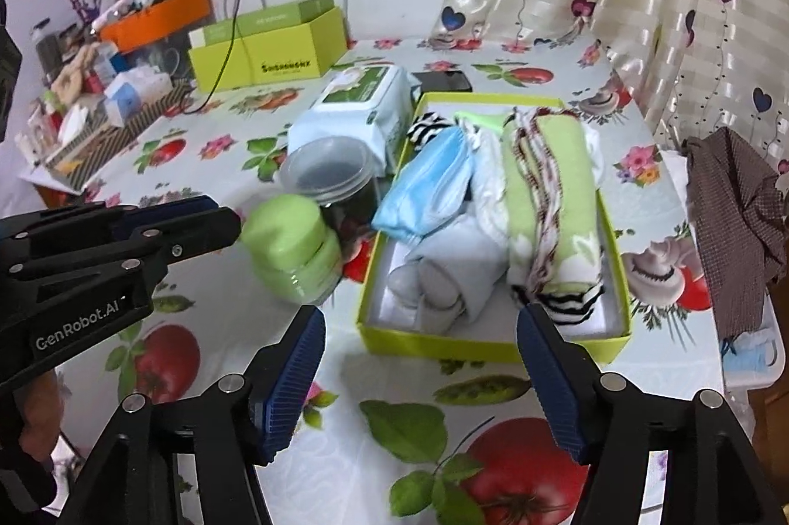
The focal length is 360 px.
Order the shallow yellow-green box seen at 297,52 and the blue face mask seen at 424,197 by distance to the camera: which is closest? the blue face mask
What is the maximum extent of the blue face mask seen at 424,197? 82mm
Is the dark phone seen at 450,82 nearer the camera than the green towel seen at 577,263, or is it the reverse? the green towel
